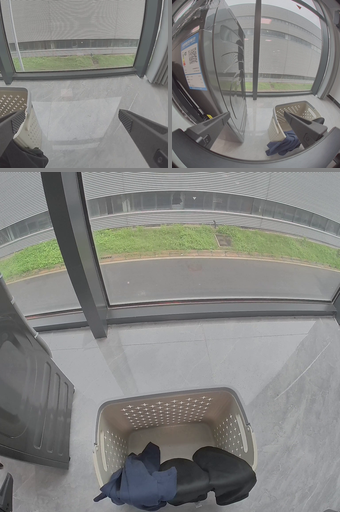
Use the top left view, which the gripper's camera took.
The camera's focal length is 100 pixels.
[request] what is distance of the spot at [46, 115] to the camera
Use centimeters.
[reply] around 70.7 cm
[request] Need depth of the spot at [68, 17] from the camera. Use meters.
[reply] around 0.728 m
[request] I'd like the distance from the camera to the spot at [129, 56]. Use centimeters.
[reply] around 110.8 cm
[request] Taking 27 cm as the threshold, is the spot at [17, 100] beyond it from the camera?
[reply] yes
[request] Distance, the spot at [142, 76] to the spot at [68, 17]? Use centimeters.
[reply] around 103.7 cm
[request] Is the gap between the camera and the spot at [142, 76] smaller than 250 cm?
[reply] yes
